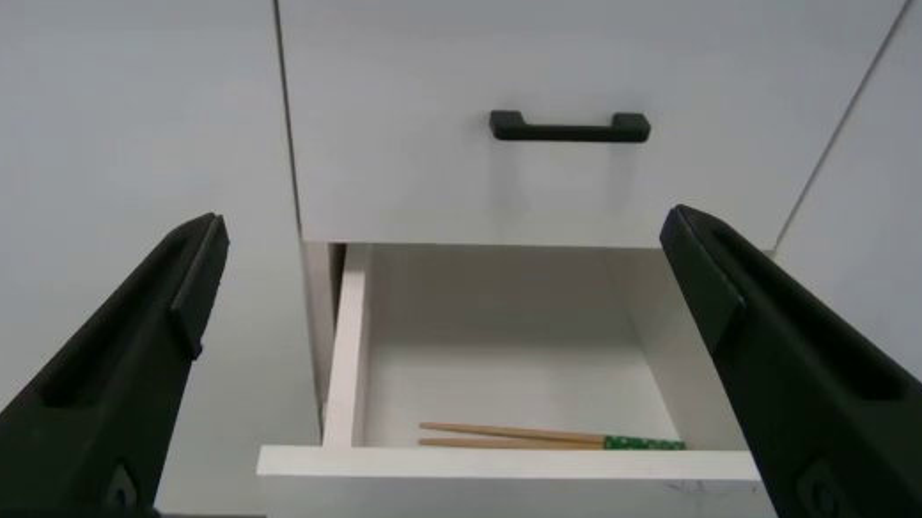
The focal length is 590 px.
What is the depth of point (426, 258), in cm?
67.9
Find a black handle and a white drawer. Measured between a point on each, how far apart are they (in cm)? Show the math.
Black handle: at (630, 126), depth ≈ 37.2 cm
White drawer: at (527, 337), depth ≈ 60.0 cm
Offset across the image ≈ 16.3 cm
Depth offset = 60.0 - 37.2 = 22.8 cm
Straight-line distance = √(offset across the image² + depth offset²) = √(16.3² + 22.8²) = 28.0 cm
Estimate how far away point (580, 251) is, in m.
0.698
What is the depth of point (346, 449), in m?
0.320
